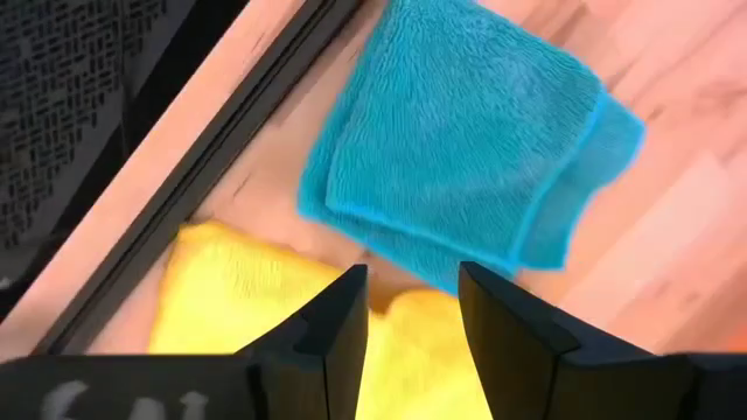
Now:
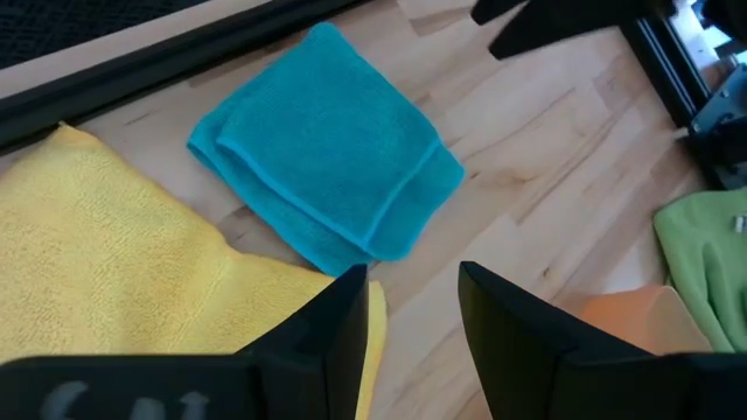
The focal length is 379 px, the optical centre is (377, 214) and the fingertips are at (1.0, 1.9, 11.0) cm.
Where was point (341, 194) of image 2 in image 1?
[475, 211]
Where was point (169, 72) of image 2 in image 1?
[251, 130]
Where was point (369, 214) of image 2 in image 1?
[513, 223]
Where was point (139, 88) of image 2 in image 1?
[230, 160]
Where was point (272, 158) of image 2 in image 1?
[387, 197]
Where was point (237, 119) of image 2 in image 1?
[338, 174]
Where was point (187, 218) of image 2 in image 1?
[321, 278]
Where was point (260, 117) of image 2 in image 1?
[362, 159]
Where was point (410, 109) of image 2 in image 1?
[555, 61]
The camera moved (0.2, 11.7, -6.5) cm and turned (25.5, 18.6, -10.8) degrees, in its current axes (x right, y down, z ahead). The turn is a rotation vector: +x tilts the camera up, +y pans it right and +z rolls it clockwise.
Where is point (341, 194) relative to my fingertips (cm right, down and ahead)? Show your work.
In image 1: (475, 211)
Lens distortion: small
With the camera's turn undone = (475, 211) rotated by (-25.5, -18.6, 10.8) degrees = (334, 398)
Shift in y = 398 - 194 = 204 px
Pixels from centre = 398 - 214 = 184 px
Depth = (focal length * move down - pixels from centre * move ahead) / shift = (379 * 11.7 - 184 * (-6.5)) / 204 = (4434.3 - (-1196)) / 204 = 5630.3 / 204 = 27.6 cm
Right of the camera = (x - centre x) * depth / focal length = (341 - 377) * 27.6 / 379 = -2.6 cm
Down from the camera = (y - centre y) * depth / focal length = (194 - 214) * 27.6 / 379 = -1.5 cm
From the fingertips = (right, down, depth) - fingertips = (-2.6, -1.5, 27.6) - (1.0, 1.9, 11.0) = (-3.6, -3.4, 16.6) cm
Between the fingers? no
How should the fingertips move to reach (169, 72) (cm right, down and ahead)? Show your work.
In image 1: (251, 130)
Lens distortion: small
With the camera's turn undone = (251, 130) rotated by (-25.5, -18.6, 10.8) degrees = (99, 263)
Shift in y = 263 - 72 = 191 px
Pixels from centre = 263 - 214 = 49 px
Depth = (focal length * move down - pixels from centre * move ahead) / shift = (379 * 11.7 - 49 * (-6.5)) / 191 = (4434.3 - (-318.5)) / 191 = 4752.8 / 191 = 24.9 cm
Right of the camera: about -13.8 cm
Down from the camera: about -9.4 cm
From the fingertips = (right, down, depth) - fingertips = (-13.8, -9.4, 24.9) - (1.0, 1.9, 11.0) = (-14.8, -11.3, 13.9) cm
Between the fingers? no
